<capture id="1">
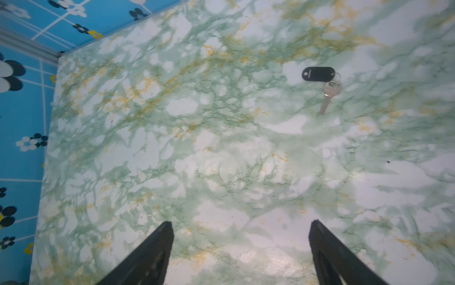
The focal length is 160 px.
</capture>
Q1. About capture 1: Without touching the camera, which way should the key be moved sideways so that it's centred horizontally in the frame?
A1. left

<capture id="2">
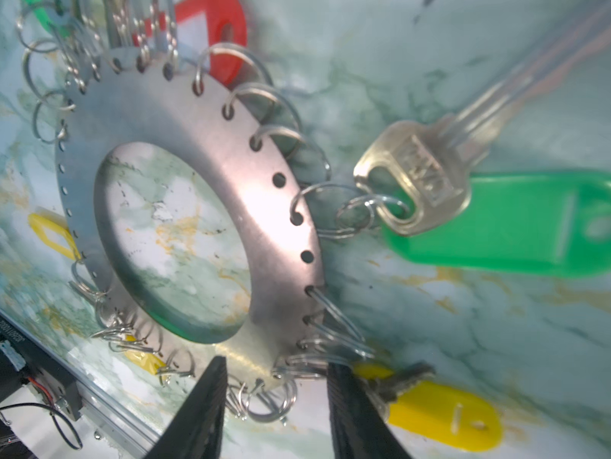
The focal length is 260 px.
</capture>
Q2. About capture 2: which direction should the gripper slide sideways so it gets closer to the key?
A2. right

